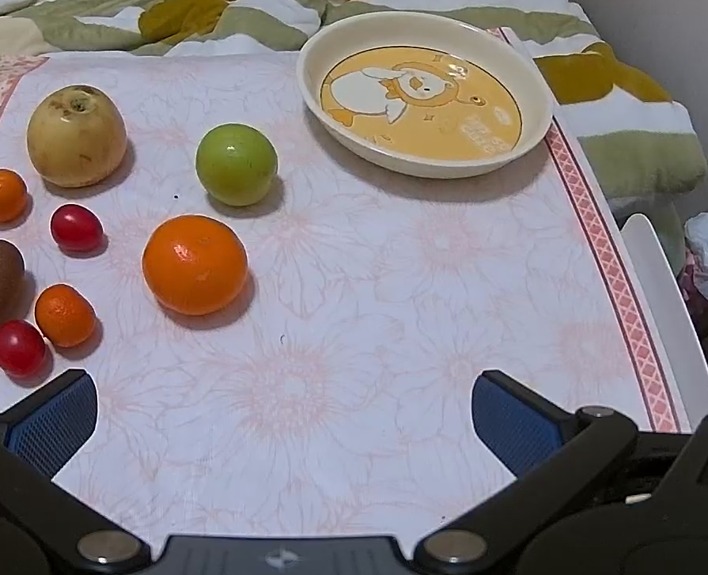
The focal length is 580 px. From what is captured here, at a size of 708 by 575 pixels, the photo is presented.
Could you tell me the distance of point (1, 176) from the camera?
33.8 centimetres

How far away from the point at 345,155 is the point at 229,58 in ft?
0.516

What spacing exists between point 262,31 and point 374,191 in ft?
1.528

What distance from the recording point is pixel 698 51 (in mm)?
830

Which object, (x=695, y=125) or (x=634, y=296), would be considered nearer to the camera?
(x=634, y=296)

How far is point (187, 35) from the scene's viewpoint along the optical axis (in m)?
0.787

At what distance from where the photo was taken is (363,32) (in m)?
0.473

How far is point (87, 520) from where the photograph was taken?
0.062 m

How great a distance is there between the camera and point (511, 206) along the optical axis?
40.2cm

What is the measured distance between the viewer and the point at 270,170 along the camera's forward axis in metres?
0.358

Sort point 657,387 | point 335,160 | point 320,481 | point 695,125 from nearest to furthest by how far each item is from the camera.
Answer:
point 320,481, point 657,387, point 335,160, point 695,125

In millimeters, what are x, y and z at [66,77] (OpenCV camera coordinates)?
(-249, -183, 449)

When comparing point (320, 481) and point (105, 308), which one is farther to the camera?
point (105, 308)

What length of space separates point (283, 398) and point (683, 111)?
627 mm

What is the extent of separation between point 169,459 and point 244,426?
43 millimetres

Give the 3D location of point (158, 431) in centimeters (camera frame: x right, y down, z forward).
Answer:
(-9.9, 7.6, 28.9)

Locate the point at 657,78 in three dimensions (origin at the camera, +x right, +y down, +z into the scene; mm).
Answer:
(589, -376, 966)

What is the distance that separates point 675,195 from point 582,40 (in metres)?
0.332

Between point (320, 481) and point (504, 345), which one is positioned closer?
point (320, 481)

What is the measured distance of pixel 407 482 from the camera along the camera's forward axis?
28.8cm

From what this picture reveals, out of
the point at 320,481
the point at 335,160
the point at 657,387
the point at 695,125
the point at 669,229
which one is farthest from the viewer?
the point at 695,125

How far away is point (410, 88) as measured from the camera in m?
0.459

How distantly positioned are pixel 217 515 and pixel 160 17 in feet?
2.546
